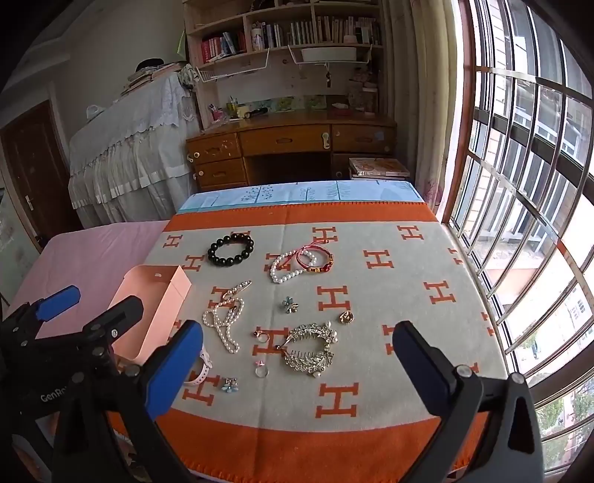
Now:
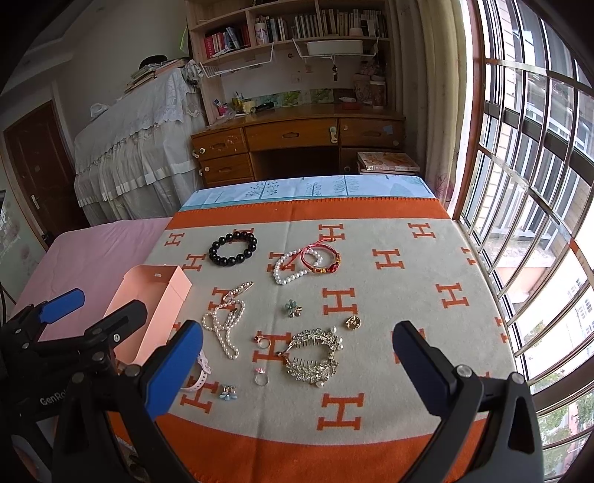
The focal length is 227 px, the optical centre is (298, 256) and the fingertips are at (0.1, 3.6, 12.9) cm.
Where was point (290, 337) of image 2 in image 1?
[288, 332]
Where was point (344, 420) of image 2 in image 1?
[341, 407]
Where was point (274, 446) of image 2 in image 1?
[275, 434]
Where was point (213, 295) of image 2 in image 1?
[213, 294]
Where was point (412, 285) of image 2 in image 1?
[401, 282]
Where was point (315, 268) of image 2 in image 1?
[310, 268]
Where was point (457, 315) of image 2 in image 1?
[445, 310]
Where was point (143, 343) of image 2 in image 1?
[145, 341]
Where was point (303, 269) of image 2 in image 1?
[299, 269]
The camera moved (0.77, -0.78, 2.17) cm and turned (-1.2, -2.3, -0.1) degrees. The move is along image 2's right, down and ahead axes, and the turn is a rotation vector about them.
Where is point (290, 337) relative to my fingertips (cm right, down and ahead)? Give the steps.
Match in image 1: (288, 332)
Lens distortion: too large to triangulate
Depth by eye: about 27.7 cm
Right of the camera: about -1.0 cm
Down from the camera: about 10.4 cm
From the fingertips = (right, down, depth) - fingertips = (-1.0, 10.4, 27.7) - (0.1, 3.6, 12.9) = (-1.1, 6.8, 14.8) cm
If I closed now, would that point be between the fingertips? no
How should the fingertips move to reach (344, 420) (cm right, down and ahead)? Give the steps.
Match in image 1: (341, 407)
Lens distortion: too large to triangulate
Depth by eye: about 19.4 cm
Right of the camera: about 5.0 cm
Down from the camera: about 17.6 cm
From the fingertips = (right, down, depth) - fingertips = (5.0, 17.6, 19.4) - (0.1, 3.6, 12.9) = (4.9, 14.0, 6.5) cm
If I closed now, would that point be between the fingertips? no
